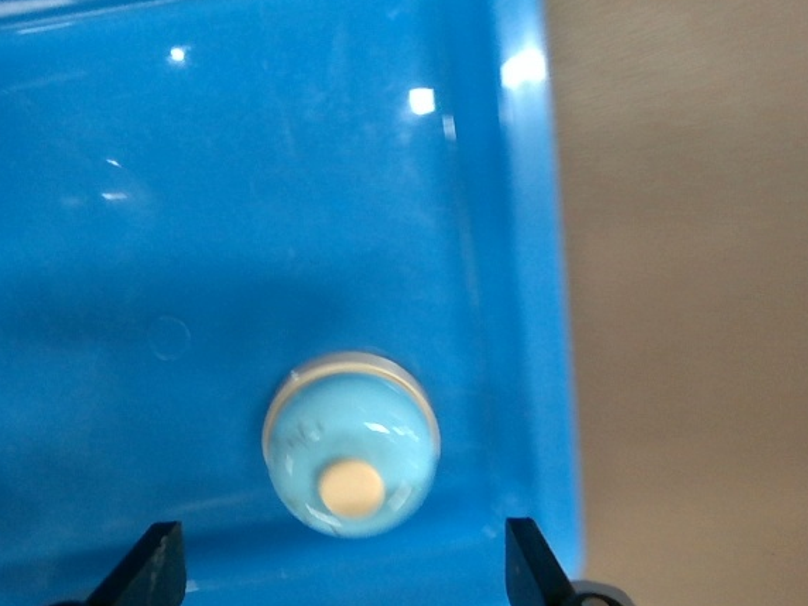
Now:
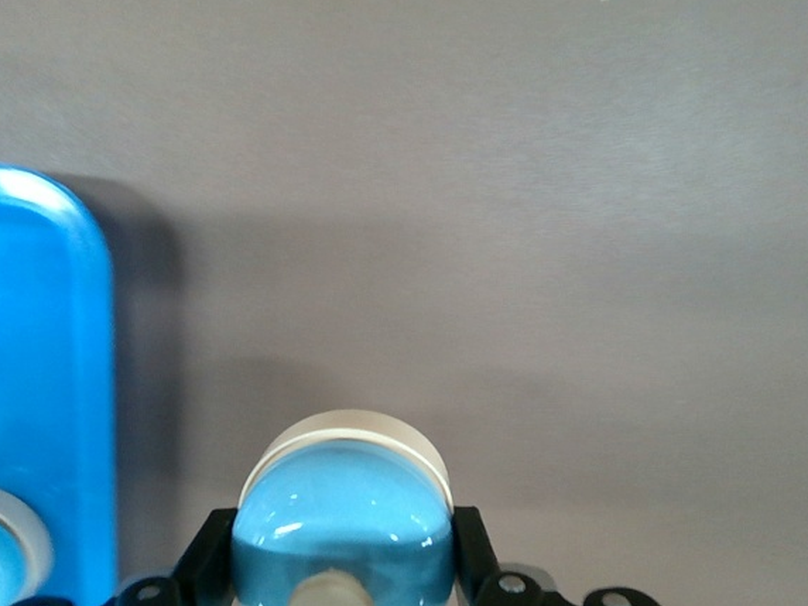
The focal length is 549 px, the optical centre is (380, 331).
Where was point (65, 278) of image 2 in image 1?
[410, 37]
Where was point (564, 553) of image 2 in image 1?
out of view
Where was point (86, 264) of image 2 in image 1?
out of view
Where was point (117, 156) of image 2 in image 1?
out of view
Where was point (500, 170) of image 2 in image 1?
out of view
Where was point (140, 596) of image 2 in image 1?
on the gripper
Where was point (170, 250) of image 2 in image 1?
out of view
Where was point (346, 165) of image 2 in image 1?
out of view
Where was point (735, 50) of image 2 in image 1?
out of view
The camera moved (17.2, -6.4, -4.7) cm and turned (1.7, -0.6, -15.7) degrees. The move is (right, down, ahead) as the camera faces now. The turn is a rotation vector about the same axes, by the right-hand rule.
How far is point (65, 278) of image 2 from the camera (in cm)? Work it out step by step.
In image 1: (410, 37)
Lens distortion: small
With the camera's turn undone = (410, 37) rotated by (-1.7, 0.6, 15.7) degrees = (490, 77)
Disparity in x = 490 - 65 = 425 px
Pixels from centre = 490 - 380 = 110 px
Depth = (focal length * move right - pixels from centre * move ahead) / disparity = (549 * 17.2 - 110 * (-4.7)) / 425 = (9442.8 - (-517)) / 425 = 9959.8 / 425 = 23.4 cm
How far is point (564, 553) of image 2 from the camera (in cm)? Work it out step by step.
In image 1: out of view, so can't triangulate
Depth: about 25.8 cm
